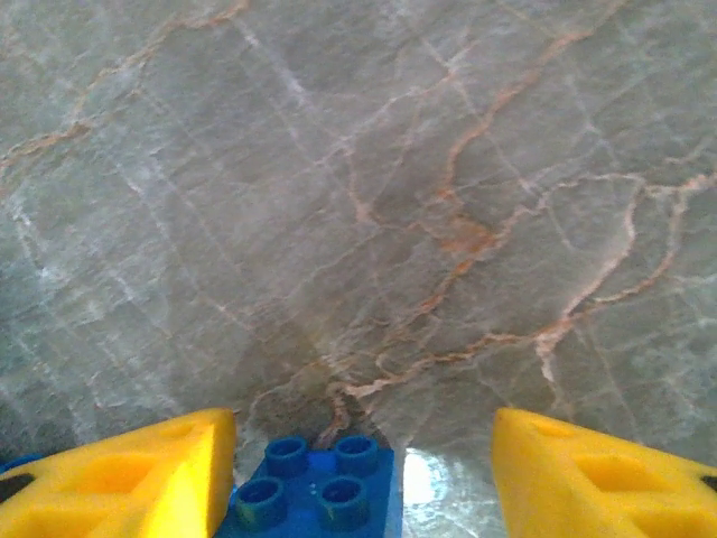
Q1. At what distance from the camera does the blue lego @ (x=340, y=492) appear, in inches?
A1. About 3 inches

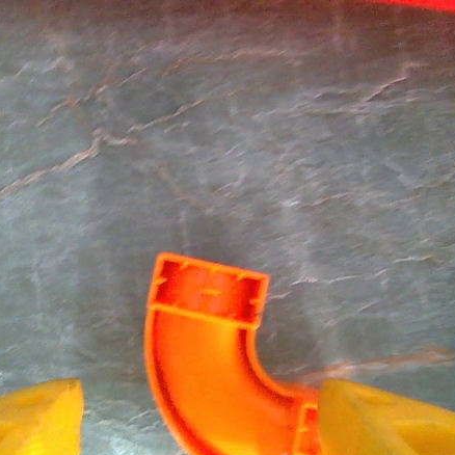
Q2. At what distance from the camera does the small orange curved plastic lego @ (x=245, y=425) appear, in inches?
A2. About 5 inches

